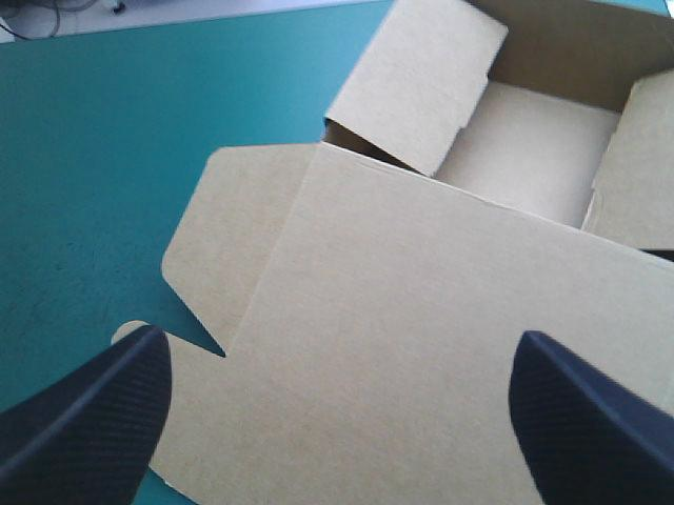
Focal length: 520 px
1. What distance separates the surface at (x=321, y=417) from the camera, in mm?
373 millimeters
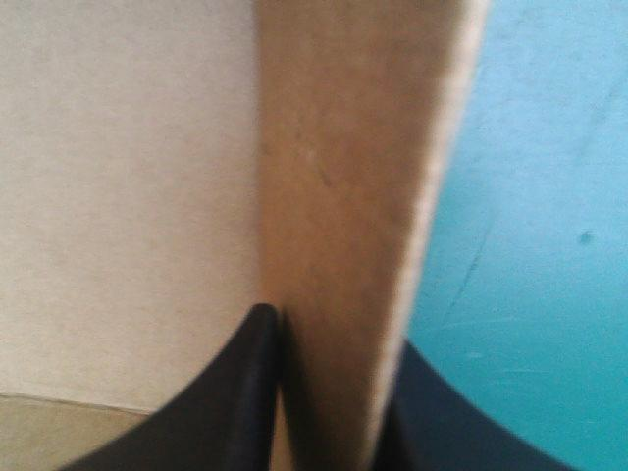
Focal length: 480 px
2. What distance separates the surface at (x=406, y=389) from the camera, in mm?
82 millimeters
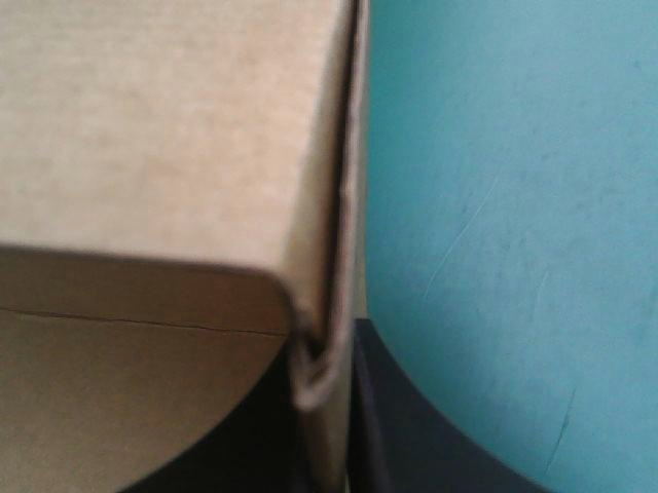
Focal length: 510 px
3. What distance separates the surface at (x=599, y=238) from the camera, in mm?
233 millimeters
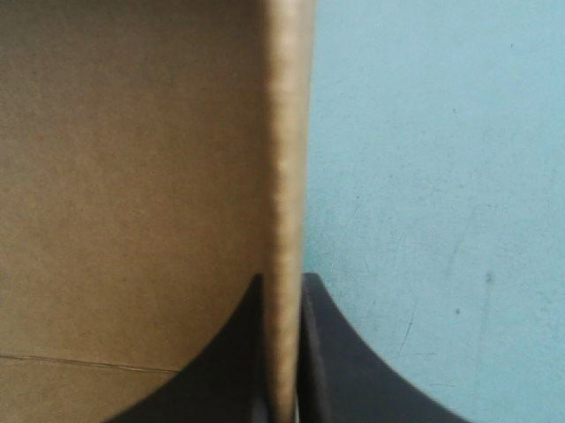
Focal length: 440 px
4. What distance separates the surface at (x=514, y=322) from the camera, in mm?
338 millimeters
